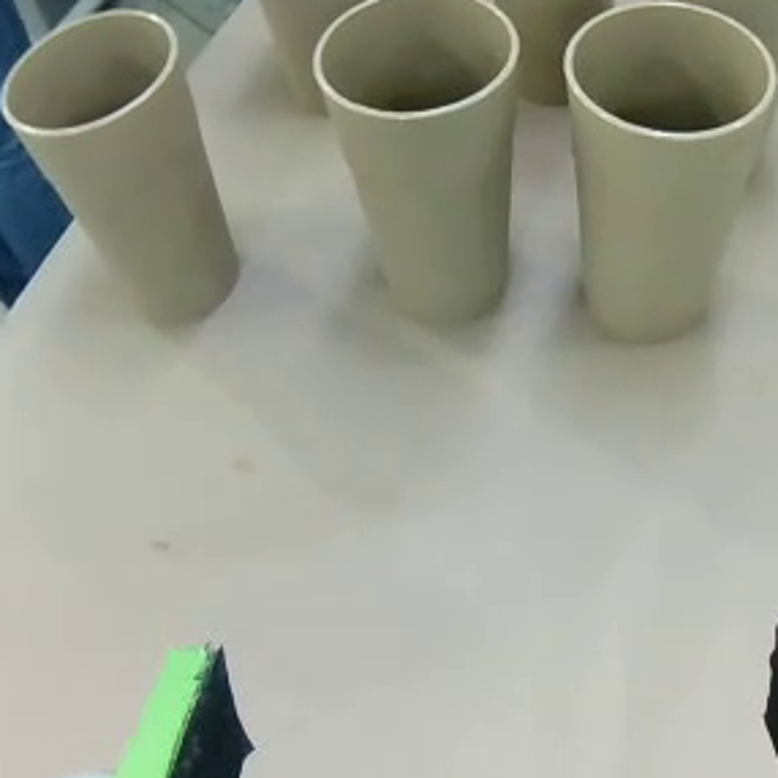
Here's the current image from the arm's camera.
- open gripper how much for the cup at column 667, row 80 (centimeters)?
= 7.4
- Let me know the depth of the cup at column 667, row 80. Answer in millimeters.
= 432
